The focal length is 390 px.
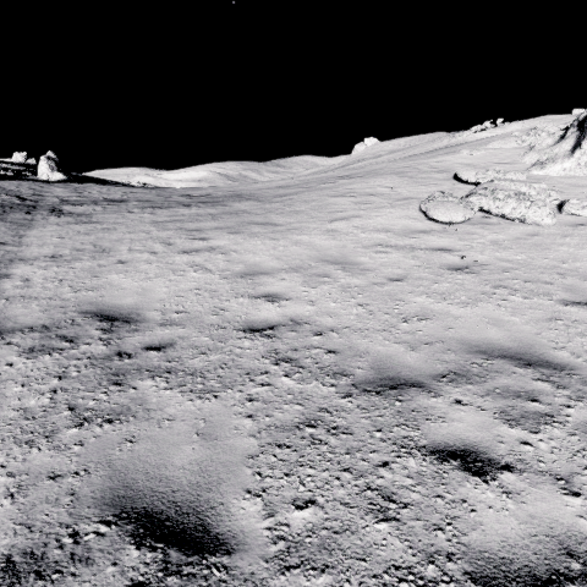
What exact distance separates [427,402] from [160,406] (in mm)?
2742

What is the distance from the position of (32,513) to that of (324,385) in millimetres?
2637

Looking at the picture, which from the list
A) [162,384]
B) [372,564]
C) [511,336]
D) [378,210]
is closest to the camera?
[372,564]

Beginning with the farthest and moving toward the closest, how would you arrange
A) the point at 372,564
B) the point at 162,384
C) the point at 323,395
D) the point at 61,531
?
the point at 162,384 → the point at 323,395 → the point at 61,531 → the point at 372,564

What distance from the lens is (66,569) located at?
2.67m

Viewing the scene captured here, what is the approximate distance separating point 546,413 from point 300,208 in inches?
400

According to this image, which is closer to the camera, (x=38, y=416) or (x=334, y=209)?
(x=38, y=416)

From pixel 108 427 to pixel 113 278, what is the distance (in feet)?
15.3

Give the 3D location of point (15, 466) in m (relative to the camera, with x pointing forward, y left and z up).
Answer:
(3.57, 2.31, -1.45)

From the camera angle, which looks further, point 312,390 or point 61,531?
point 312,390

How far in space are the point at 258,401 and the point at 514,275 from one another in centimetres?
540

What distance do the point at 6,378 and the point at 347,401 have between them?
3965 millimetres

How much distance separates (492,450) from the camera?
10.8 feet

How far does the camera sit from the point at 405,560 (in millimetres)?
2527

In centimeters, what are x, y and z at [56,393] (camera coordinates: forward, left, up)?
(455, 254, -108)

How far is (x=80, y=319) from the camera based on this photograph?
251 inches

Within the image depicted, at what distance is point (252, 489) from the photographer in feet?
10.2

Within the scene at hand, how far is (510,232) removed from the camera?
874cm

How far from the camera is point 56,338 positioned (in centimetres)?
583

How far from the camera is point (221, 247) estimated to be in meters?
9.29

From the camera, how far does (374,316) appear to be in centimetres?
585

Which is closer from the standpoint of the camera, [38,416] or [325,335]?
[38,416]

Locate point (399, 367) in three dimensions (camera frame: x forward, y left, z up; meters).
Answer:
(4.56, -1.28, -0.88)
